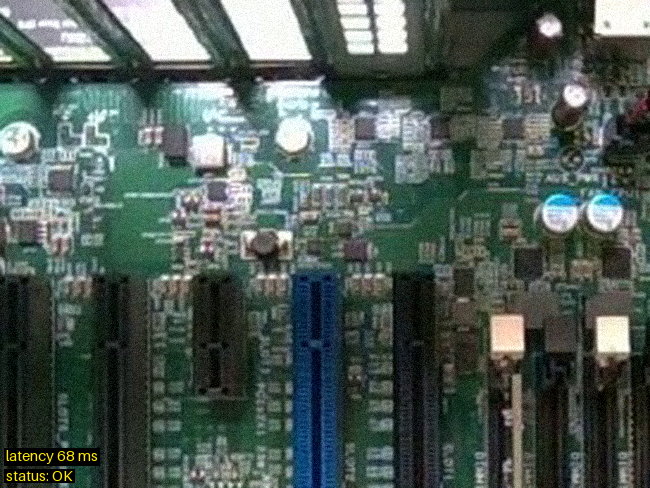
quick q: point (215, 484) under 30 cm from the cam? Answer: Yes
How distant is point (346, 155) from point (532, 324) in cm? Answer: 5 cm
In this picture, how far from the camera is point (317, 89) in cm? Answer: 21 cm
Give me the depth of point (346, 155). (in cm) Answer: 20 cm
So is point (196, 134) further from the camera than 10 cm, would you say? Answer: Yes
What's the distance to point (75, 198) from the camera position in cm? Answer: 21 cm
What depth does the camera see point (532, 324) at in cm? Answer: 19 cm
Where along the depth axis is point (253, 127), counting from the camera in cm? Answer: 21 cm
